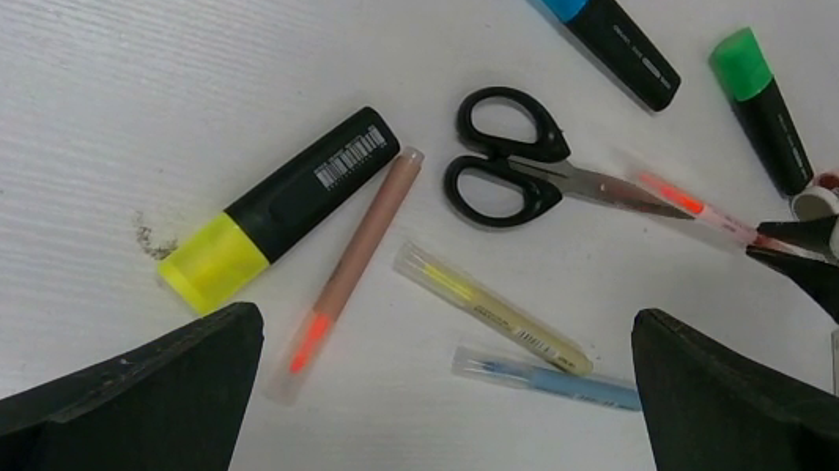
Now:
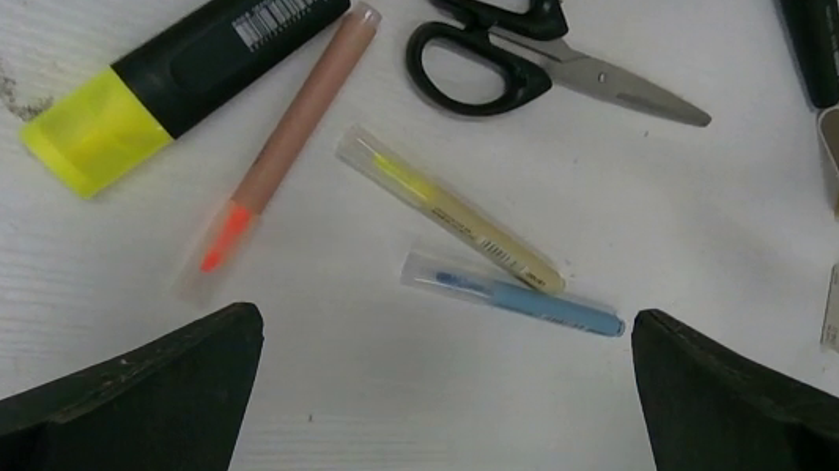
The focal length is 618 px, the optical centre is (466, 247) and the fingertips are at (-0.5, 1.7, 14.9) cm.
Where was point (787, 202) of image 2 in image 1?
[777, 278]
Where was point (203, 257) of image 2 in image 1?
[291, 360]
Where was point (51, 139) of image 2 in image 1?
[181, 270]
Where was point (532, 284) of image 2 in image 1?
[564, 367]
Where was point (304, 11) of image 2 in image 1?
[367, 157]
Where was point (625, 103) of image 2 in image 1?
[624, 206]
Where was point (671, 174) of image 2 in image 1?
[671, 262]
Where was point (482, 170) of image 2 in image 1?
[512, 272]
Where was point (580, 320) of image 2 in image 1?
[609, 398]
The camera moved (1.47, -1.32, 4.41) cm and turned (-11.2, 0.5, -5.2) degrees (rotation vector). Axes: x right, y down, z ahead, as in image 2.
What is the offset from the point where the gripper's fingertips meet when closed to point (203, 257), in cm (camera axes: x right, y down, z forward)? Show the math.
Match in image 1: (291, 360)
Lens distortion: small
Without the rotation = (291, 360) rotated by (11.2, -0.5, 5.2) degrees = (284, 222)
Disparity in x = 284 - 203 = 81 px
Pixels from centre = 284 - 466 = -182 px
Depth = (focal length × move right - pixels from centre × move ahead) / disparity = (618 × 1.47 - (-182) × 4.41) / 81 = (908.46 - (-802.62)) / 81 = 1711.08 / 81 = 21.1 cm
Right of the camera = (x - centre x) × depth / focal length = (203 - 466) × 21.1 / 618 = -9.0 cm
Down from the camera = (y - centre y) × depth / focal length = (257 - 247) × 21.1 / 618 = 0.3 cm
Offset = (right, down, depth) - fingertips = (-9.0, 0.3, 21.1) - (-0.5, 1.7, 14.9) = (-8.5, -1.4, 6.2) cm
Would the fingertips close on that exact spot? no
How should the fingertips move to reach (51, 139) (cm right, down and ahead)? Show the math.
Match in image 1: (181, 270)
Lens distortion: small
Without the rotation = (181, 270) rotated by (11.2, -0.5, 5.2) degrees = (174, 121)
Disparity in x = 174 - 51 = 123 px
Pixels from centre = 174 - 466 = -292 px
Depth = (focal length × move right - pixels from centre × move ahead) / disparity = (618 × 1.47 - (-292) × 4.41) / 123 = (908.46 - (-1287.72)) / 123 = 2196.18 / 123 = 17.9 cm
Right of the camera ≈ -12.2 cm
Down from the camera ≈ -3.2 cm
Offset = (right, down, depth) - fingertips = (-12.2, -3.2, 17.9) - (-0.5, 1.7, 14.9) = (-11.7, -4.9, 3.0) cm
Would the fingertips close on that exact spot? no
